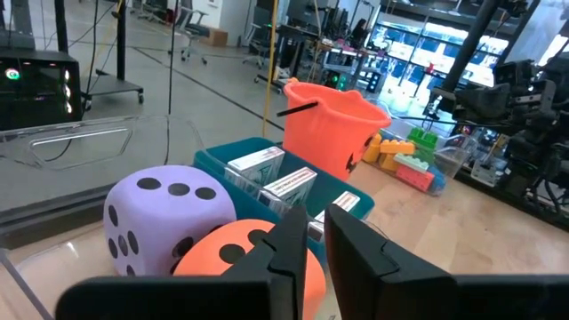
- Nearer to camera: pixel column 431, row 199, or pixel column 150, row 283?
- Pixel column 150, row 283.
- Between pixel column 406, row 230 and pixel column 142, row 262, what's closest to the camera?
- Pixel column 142, row 262.
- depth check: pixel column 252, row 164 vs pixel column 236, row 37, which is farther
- Pixel column 236, row 37.
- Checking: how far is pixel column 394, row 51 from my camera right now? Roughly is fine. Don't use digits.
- Four hundred fifty-three centimetres.
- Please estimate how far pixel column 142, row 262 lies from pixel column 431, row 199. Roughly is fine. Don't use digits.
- Fifty centimetres.
